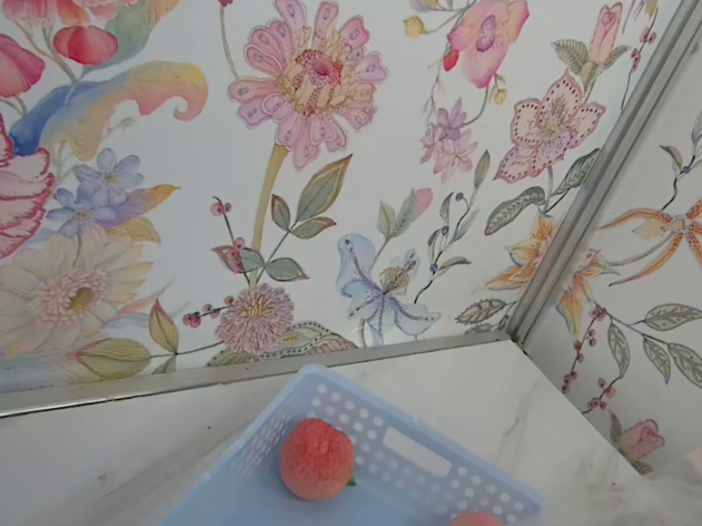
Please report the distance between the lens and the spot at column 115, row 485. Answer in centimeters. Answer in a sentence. The distance from the camera to the spot at column 115, row 485 is 51.2 centimeters.
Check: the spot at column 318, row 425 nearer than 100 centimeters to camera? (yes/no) yes
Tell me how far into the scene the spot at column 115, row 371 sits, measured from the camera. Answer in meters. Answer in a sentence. The distance between the lens and the spot at column 115, row 371 is 0.624 meters.
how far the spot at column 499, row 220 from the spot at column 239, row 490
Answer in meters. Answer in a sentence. The distance of the spot at column 499, row 220 from the spot at column 239, row 490 is about 0.483 meters.
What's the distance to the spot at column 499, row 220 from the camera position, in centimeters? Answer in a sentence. The distance between the lens and the spot at column 499, row 220 is 82.7 centimeters.
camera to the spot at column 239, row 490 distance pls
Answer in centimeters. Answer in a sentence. Along the camera's viewing axis, the spot at column 239, row 490 is 52.6 centimeters out.
